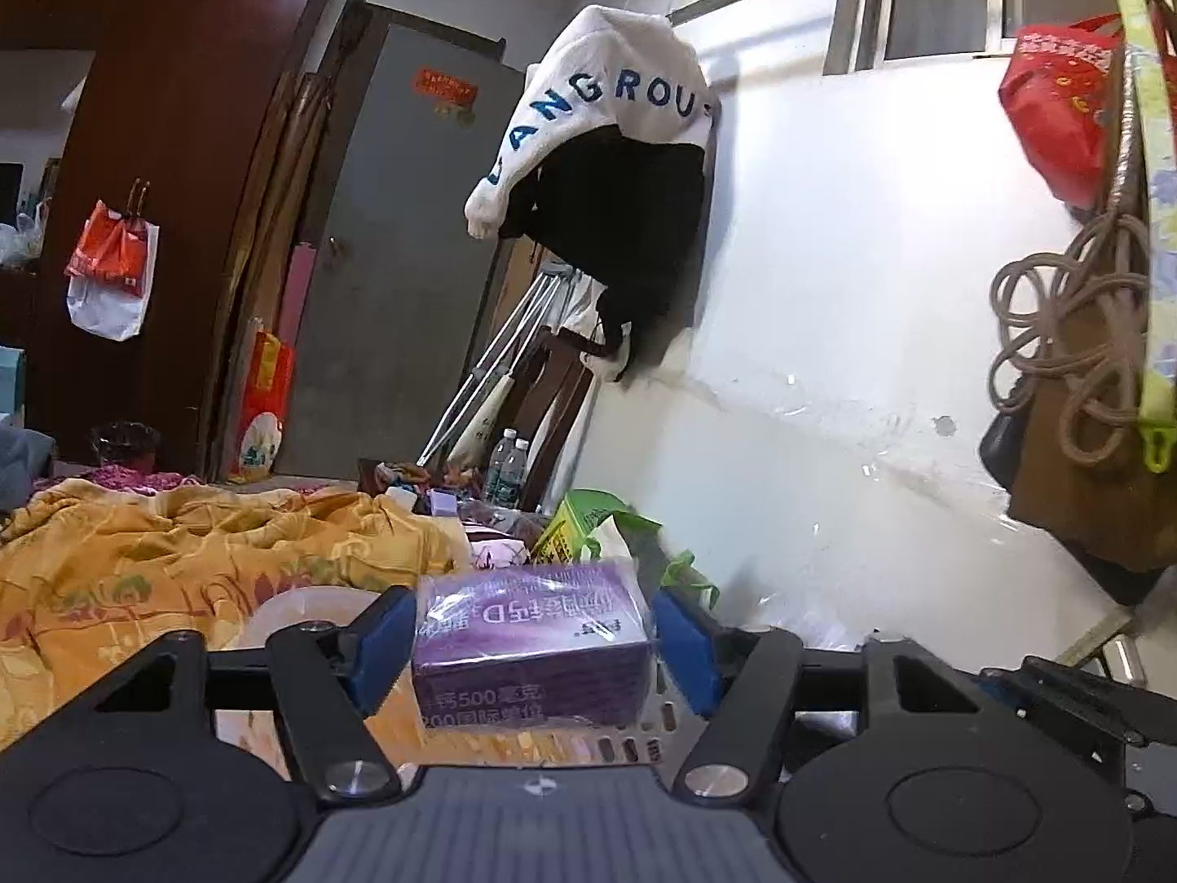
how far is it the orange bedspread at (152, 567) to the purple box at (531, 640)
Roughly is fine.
I get 908 mm.
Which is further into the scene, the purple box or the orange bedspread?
The orange bedspread.
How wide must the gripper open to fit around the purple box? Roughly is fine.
I'd say 52 mm.
